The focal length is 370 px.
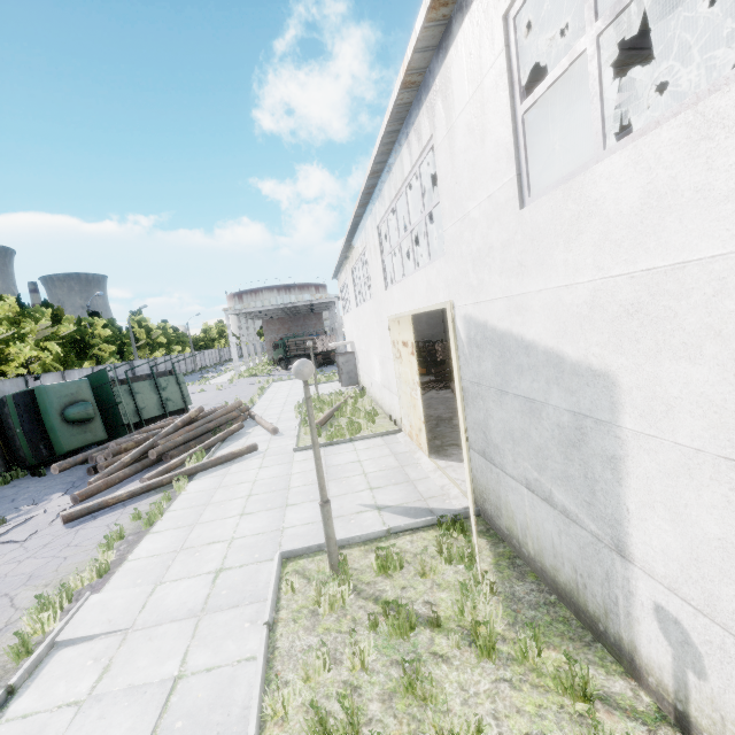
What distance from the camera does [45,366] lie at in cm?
2133

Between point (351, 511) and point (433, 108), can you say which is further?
point (351, 511)

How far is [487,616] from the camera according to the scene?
424 cm

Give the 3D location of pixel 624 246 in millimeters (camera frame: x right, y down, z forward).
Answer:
(2099, -991, 3006)

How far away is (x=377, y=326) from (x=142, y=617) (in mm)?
11286

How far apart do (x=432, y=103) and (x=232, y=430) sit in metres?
13.4

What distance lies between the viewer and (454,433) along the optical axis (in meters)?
11.7

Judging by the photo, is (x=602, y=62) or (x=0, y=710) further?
(x=0, y=710)

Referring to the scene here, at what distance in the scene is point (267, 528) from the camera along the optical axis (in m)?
7.57

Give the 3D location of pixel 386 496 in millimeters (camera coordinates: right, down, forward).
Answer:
(425, 2900, 8250)

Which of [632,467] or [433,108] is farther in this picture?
[433,108]

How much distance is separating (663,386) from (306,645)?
484cm

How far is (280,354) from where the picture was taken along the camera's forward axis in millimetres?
45094

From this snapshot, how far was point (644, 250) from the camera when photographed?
2832mm

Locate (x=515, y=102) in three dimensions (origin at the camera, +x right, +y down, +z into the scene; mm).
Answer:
(1683, -3019, 4191)

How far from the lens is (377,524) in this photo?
7160 millimetres

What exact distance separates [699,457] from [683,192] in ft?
6.11

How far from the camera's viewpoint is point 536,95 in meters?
3.83

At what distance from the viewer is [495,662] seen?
4.02 m

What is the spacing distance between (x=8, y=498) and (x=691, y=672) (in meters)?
16.6

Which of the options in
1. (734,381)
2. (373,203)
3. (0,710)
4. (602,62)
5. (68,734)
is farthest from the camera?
(373,203)

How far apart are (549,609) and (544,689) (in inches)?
43.1

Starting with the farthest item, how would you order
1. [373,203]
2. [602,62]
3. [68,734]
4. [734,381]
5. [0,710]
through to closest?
[373,203] > [0,710] > [68,734] > [602,62] > [734,381]
